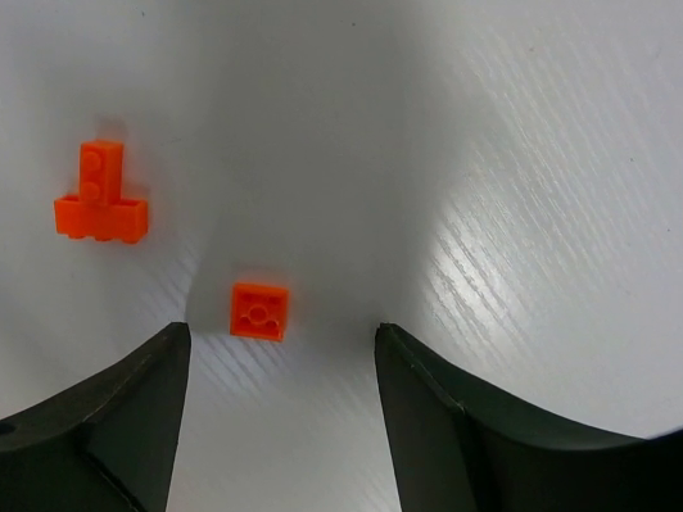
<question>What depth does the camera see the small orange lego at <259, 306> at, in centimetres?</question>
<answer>14.7 centimetres.</answer>
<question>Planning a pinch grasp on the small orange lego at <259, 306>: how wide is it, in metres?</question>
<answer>0.016 metres.</answer>
